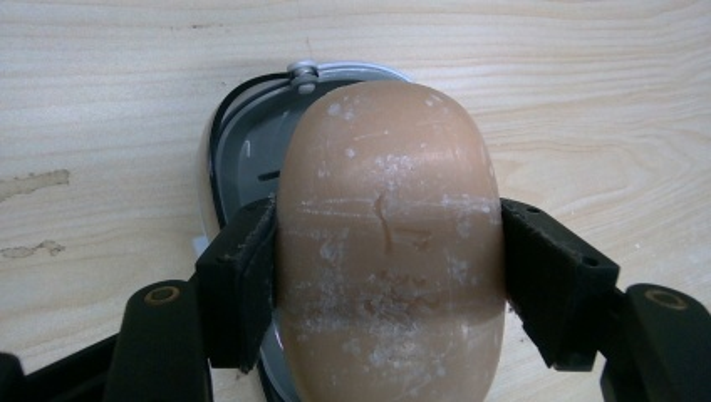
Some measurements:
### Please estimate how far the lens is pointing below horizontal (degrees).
72

